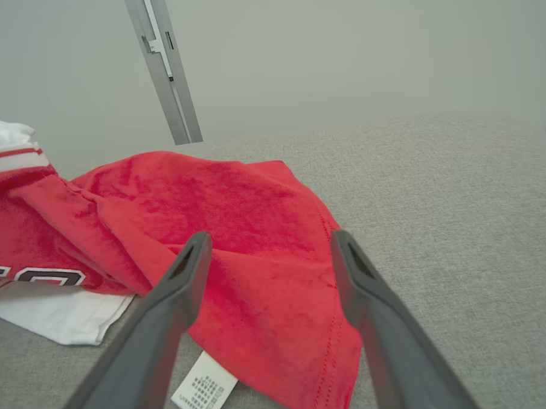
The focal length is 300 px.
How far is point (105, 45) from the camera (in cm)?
65.1
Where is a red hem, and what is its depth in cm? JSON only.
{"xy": [341, 362], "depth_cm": 15.3}
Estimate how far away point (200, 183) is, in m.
0.242
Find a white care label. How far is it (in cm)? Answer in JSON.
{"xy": [202, 388], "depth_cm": 16.8}
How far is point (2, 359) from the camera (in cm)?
20.0
